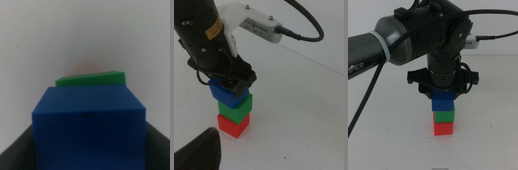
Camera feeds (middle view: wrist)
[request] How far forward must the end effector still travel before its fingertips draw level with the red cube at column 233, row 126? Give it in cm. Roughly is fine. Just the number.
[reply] 30
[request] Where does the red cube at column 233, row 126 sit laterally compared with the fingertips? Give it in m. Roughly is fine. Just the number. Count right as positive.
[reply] -0.10
